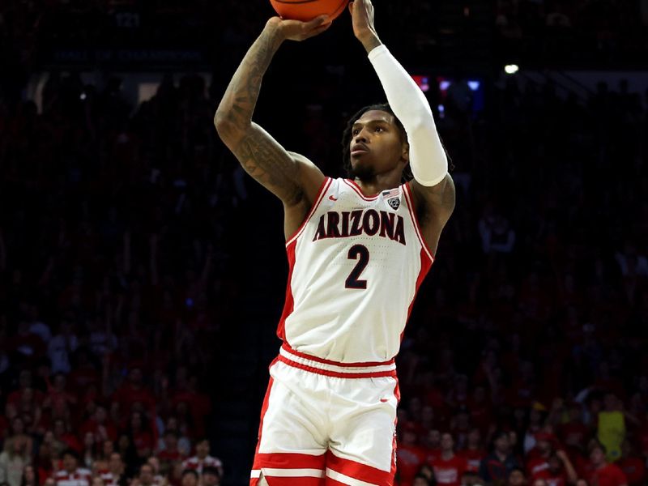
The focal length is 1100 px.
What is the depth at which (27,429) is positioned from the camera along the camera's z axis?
11.8m

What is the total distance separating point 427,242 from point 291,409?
36.1 inches

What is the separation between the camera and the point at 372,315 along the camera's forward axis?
4.40 metres

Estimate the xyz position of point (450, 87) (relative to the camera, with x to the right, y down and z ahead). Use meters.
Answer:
(1.97, -2.43, 17.09)

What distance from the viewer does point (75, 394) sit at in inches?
495

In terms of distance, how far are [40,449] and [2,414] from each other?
0.94 metres

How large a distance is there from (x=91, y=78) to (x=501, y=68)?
6.79 m

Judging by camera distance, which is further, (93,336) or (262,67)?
(93,336)

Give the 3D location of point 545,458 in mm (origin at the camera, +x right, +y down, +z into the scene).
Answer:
(2340, 2272, 11602)

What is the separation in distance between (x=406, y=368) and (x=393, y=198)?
8.48 m

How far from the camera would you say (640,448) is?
474 inches

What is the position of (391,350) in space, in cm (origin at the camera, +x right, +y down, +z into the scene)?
(28, 44, 453)

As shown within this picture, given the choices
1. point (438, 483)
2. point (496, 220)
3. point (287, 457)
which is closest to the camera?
point (287, 457)

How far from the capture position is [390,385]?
14.8 feet

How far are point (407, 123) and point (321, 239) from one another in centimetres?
59

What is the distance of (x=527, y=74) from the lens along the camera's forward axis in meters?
18.0

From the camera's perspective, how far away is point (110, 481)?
11.2 m

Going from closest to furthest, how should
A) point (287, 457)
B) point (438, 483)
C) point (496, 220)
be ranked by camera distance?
point (287, 457) → point (438, 483) → point (496, 220)

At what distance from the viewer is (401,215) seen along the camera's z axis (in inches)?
181

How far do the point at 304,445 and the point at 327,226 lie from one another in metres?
0.89

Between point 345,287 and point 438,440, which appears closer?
point 345,287

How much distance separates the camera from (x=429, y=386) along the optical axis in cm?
1252
